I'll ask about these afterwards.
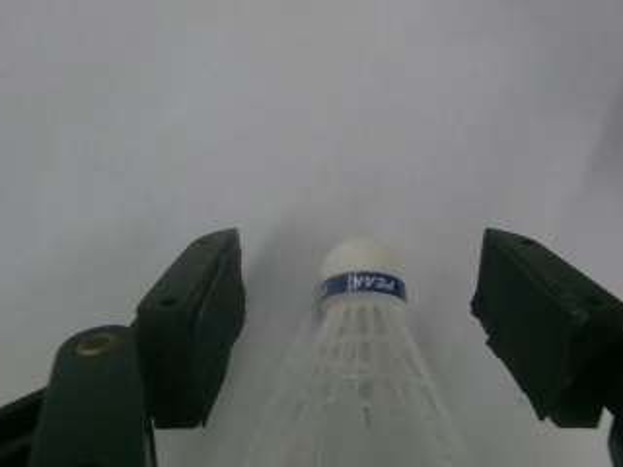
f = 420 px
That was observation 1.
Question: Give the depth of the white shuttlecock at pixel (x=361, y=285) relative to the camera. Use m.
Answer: 0.117 m

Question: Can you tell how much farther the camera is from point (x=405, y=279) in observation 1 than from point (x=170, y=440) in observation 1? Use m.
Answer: 0.029 m

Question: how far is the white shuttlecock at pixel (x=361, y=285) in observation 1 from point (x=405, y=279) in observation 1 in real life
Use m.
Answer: 0.037 m

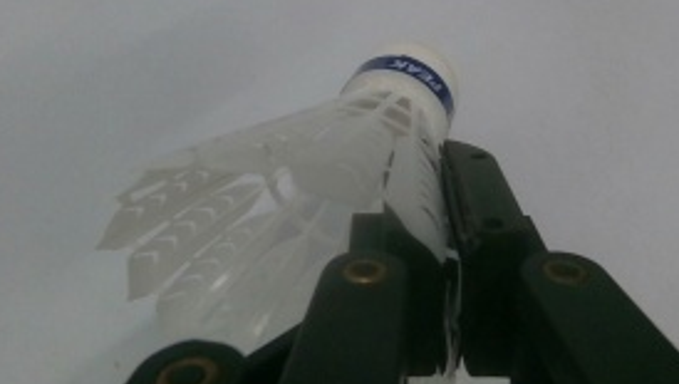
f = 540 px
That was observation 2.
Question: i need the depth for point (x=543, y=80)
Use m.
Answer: 0.231 m

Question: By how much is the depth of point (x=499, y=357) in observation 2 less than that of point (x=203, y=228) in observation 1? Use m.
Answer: 0.056 m

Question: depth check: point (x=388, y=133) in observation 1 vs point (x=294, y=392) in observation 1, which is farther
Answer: point (x=388, y=133) in observation 1

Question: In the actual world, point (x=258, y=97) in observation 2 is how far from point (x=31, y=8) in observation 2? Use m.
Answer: 0.077 m

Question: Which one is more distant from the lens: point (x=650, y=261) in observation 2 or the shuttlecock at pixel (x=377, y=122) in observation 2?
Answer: point (x=650, y=261) in observation 2

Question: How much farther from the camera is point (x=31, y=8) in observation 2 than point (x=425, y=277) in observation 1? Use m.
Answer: 0.027 m

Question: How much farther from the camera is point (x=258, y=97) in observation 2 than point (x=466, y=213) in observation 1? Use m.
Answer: 0.034 m

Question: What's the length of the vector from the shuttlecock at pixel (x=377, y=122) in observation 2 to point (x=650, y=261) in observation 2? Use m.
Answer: 0.192 m

